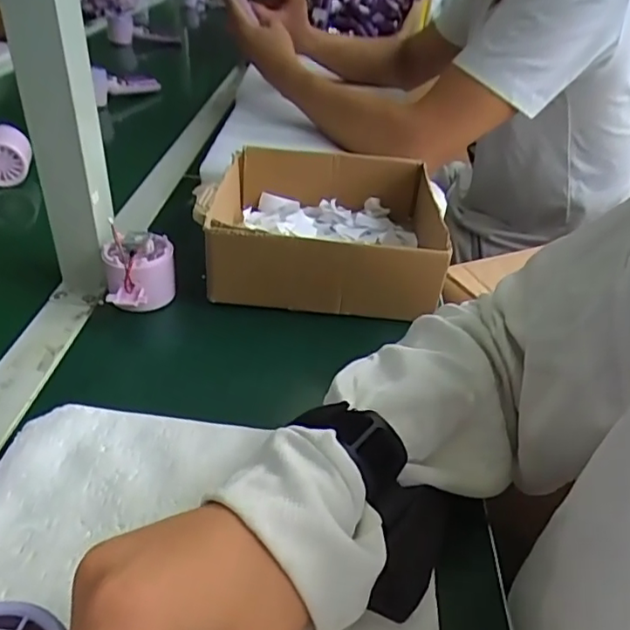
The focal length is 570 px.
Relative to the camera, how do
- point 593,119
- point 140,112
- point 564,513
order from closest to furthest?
point 564,513 < point 593,119 < point 140,112

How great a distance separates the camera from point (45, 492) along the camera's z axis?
0.321m

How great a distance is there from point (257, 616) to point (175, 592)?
0.104 feet

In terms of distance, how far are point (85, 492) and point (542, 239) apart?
2.504ft

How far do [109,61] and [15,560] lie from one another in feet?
3.995

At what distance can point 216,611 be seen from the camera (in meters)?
0.193

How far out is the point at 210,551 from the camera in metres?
0.203

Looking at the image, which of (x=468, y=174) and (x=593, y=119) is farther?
(x=468, y=174)

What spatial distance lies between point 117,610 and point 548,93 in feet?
2.216

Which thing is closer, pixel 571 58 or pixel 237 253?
pixel 237 253

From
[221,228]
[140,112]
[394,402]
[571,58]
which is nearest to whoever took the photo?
[394,402]

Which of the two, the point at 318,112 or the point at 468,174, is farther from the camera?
the point at 468,174

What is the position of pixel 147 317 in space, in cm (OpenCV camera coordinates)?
(-13.9, 0.2, 47.5)

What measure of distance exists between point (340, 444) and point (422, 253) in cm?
23.2

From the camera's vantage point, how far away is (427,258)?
45.4 cm

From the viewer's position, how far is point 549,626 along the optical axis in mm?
236

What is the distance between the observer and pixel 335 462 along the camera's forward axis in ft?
0.815

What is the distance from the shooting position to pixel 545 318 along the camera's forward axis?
0.285 m

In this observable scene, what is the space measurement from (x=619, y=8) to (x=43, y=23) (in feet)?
1.855

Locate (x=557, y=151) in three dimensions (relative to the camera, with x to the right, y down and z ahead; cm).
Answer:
(32.2, -21.8, 76.0)

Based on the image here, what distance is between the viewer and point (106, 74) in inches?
33.91

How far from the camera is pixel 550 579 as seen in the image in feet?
0.773

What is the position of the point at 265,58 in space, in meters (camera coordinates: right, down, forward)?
(-0.069, -0.358, 0.797)
